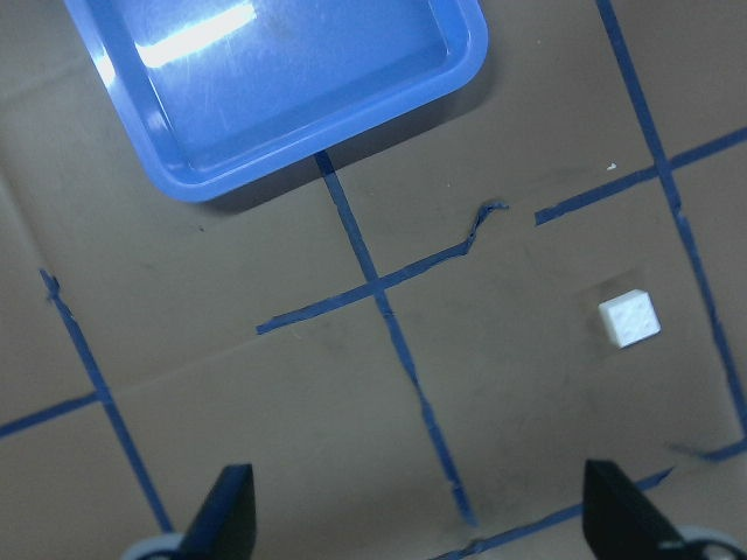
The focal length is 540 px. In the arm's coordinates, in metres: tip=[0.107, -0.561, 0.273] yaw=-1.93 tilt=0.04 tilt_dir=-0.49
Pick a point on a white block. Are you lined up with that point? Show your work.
White block: at (628, 315)
Where the gripper would land: (390, 328)
Error right in the picture: about 0.179 m
Error up in the picture: about 0.010 m
Picture right, in the arm's axes = (cos(yaw), sin(yaw)) = (cos(-1.93), sin(-1.93)) = (-0.352, -0.936)
Picture up, in the arm's axes = (-sin(yaw), cos(yaw)) = (0.936, -0.352)
Move = error right * picture right + error up * picture up = 0.179 * (-0.352, -0.936) + 0.010 * (0.936, -0.352) = (-0.054, -0.171) m
Goal = tip + move = (0.107, -0.561) + (-0.054, -0.171) = (0.053, -0.732) m
Distance to move = sqrt((-0.054)^2 + (-0.171)^2) = 0.179 m
Lined up (within 0.02 m)? 0.179 >= 0.02, so no
